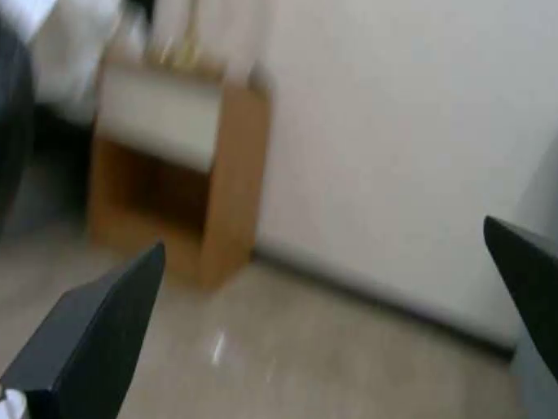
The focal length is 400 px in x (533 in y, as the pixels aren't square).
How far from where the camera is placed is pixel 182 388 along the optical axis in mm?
780

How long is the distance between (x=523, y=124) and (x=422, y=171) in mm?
274

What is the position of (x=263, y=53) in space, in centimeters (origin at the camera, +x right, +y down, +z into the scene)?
(-4.9, -37.2, 126.5)

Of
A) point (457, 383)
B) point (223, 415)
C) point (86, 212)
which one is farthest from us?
point (86, 212)

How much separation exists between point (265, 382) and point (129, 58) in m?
0.703

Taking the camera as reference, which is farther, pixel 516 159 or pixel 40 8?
pixel 516 159

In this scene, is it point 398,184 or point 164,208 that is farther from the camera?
point 164,208

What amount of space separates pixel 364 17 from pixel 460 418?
2.715 ft

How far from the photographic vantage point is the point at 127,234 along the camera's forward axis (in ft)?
3.775

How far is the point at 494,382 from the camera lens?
1027 millimetres

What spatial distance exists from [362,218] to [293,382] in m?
0.485

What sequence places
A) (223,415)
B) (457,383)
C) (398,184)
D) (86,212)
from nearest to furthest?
(223,415), (457,383), (398,184), (86,212)

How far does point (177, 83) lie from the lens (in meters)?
1.005

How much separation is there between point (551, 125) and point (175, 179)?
1.132 meters

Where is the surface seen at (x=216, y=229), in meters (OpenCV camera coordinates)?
(-0.167, 0.039, 1.078)

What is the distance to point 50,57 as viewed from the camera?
945 mm

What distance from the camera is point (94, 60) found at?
1.070 metres

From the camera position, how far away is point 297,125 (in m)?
1.250

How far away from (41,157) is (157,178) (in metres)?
0.356

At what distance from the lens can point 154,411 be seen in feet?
2.357

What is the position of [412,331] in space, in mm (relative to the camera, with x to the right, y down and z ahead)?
(394, 269, 1173)

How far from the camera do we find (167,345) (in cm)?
87.9
